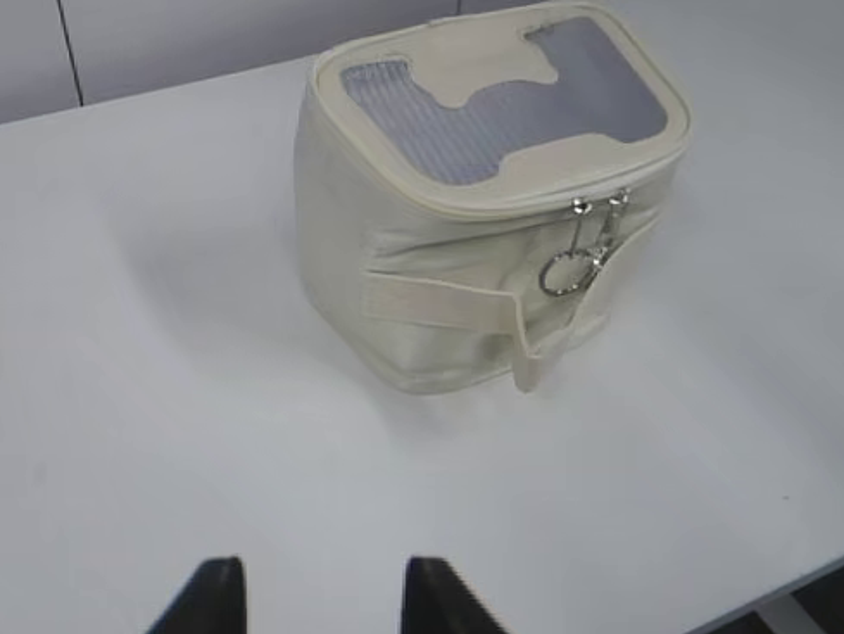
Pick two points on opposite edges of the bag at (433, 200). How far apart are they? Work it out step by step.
Physical size: about 19.2 cm
Endpoints: (298, 205), (667, 192)
Size in the image = sqrt((667 - 298)^2 + (205 - 192)^2) = 369 px
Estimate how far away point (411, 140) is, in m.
0.41
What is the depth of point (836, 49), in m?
0.74
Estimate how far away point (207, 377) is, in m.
0.49
